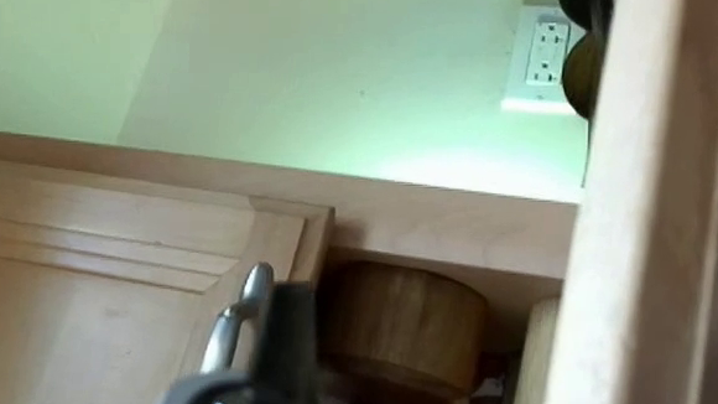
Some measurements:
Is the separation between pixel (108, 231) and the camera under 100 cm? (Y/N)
Y
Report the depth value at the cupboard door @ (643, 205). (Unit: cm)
13.6 cm
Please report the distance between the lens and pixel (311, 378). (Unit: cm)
15.0 cm
